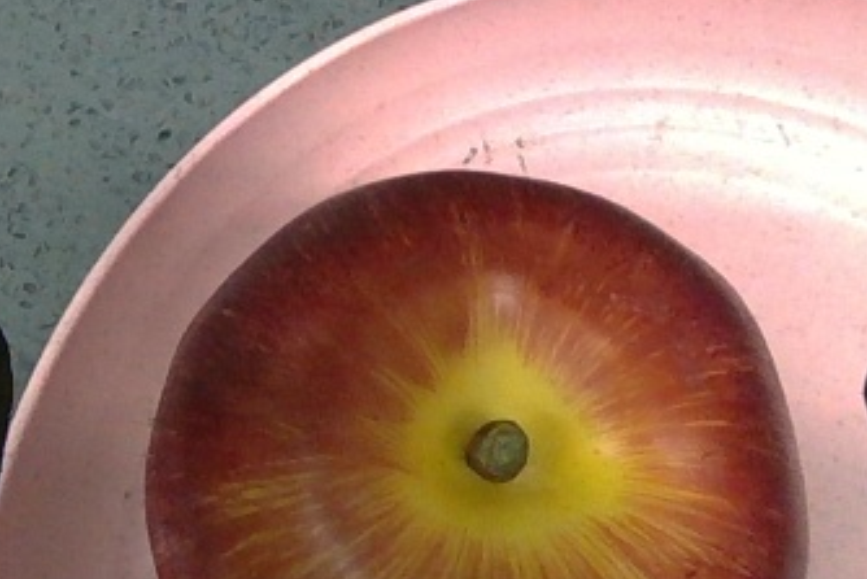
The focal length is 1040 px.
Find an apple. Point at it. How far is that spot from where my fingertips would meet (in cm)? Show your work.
Where the fingertips would meet: at (434, 357), depth ≈ 10.2 cm
Apple: at (478, 499), depth ≈ 10.2 cm
Forward = object depth - fingertip depth = 10.2 - 10.2 = 0.0 cm
Right of the fingertips ≈ 0.4 cm
Down from the fingertips ≈ 1.4 cm
Straight-line distance = √(forward² + right² + down²) = √(0.0² + 0.4² + 1.4²) = 1.5 cm
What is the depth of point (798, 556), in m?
0.105
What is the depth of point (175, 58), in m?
0.214
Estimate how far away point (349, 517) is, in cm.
10.1
